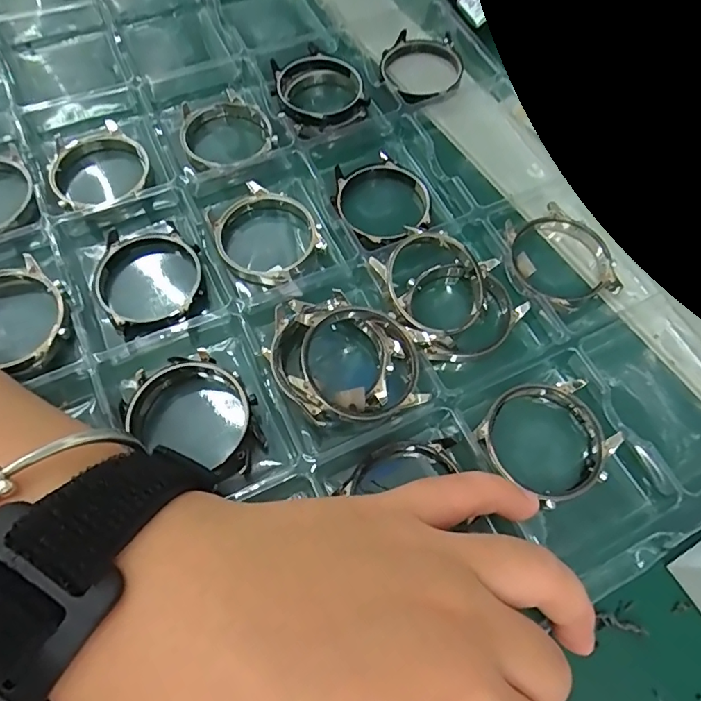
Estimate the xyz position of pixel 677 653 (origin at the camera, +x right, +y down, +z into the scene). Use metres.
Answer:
(0.114, 0.106, 0.172)

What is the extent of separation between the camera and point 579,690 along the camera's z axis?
0.549ft

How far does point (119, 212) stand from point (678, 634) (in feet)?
0.936

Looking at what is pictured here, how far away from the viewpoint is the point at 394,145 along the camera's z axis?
26.4 cm

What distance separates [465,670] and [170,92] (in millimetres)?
291

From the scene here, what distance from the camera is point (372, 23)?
0.288 meters

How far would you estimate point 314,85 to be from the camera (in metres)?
0.276

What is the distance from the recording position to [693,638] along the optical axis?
0.174m

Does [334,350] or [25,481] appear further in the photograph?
[334,350]

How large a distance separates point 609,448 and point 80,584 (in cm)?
18.1

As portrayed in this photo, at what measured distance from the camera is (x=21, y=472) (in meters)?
0.115

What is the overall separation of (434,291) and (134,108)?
190 millimetres

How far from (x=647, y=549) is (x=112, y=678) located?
181 millimetres

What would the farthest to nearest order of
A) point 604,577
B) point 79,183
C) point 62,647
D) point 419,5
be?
1. point 419,5
2. point 79,183
3. point 604,577
4. point 62,647

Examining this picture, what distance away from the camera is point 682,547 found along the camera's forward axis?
0.184 metres

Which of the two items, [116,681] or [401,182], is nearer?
[116,681]

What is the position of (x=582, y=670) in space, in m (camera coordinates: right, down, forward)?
(0.079, 0.109, 0.169)

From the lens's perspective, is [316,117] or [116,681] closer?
[116,681]

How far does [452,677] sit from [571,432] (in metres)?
0.124

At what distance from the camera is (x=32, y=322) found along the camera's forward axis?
21.4 centimetres

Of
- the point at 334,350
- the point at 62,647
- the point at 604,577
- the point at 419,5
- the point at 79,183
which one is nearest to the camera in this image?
the point at 62,647

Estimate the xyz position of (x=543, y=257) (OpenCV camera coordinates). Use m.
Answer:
(0.093, -0.045, 0.238)

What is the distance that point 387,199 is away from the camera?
0.248 metres
